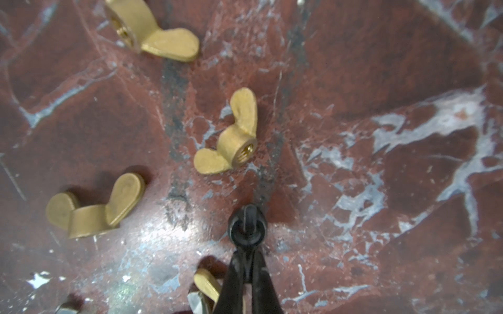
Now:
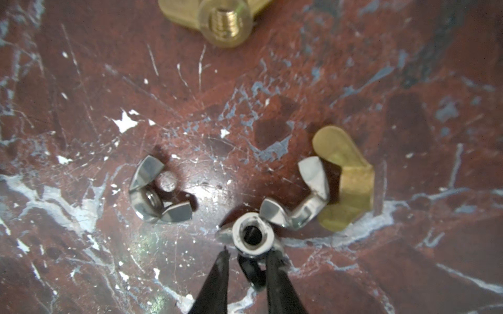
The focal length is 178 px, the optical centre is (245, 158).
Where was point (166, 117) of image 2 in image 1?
[74, 273]
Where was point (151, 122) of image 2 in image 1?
[61, 278]
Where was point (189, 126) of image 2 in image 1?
[95, 277]
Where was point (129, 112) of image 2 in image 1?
[40, 273]
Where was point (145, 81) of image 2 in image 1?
[50, 251]
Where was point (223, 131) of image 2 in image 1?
[125, 277]
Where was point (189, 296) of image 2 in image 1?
out of view
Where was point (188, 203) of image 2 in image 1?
out of view
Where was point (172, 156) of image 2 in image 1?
[86, 299]
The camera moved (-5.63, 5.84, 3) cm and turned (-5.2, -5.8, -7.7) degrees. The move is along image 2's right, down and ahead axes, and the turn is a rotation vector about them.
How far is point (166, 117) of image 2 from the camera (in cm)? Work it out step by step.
In image 1: (74, 273)
Lens distortion: small, but non-square pixels can throw off triangulation
Depth ≈ 8.7 cm
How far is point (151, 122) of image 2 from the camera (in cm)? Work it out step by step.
In image 1: (61, 278)
Lens distortion: small, but non-square pixels can throw off triangulation
Depth ≈ 8.9 cm
